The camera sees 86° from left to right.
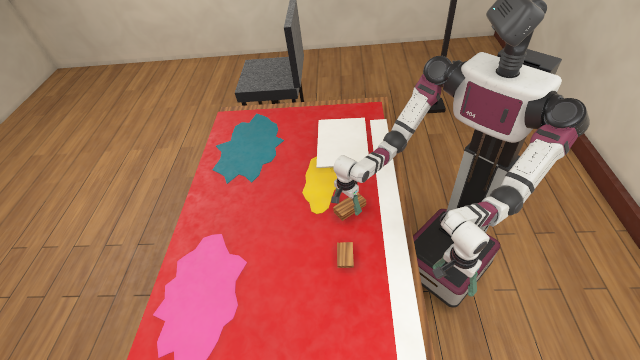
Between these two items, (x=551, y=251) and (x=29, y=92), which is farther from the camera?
(x=29, y=92)

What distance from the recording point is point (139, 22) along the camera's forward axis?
12.742 ft

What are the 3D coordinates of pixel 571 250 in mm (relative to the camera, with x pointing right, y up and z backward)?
(1516, -425, -2073)

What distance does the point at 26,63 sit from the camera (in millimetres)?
3919

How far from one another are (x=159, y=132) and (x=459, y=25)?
11.037ft

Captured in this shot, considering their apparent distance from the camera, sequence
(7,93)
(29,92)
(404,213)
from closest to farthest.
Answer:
(404,213)
(7,93)
(29,92)

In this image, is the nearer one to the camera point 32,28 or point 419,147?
point 419,147

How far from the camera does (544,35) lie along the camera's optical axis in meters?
2.990

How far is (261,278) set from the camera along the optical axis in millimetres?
1286

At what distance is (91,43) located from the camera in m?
4.084

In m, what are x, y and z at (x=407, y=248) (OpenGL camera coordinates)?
(0.334, -0.262, -1.314)

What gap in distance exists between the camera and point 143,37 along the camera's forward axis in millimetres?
4013

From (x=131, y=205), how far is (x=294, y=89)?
1539mm

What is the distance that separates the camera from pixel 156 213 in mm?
2575

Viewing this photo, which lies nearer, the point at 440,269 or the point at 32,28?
the point at 440,269

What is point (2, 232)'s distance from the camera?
259.0 centimetres

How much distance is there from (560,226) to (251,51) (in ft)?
11.622

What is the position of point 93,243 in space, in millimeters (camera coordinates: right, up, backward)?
(-1608, -451, -2441)

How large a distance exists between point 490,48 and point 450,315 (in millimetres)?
3040

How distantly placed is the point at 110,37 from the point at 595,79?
15.635 ft

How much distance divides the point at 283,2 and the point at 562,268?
11.330 feet

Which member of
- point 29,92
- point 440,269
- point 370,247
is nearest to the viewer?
point 440,269

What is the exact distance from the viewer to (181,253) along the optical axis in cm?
139.3
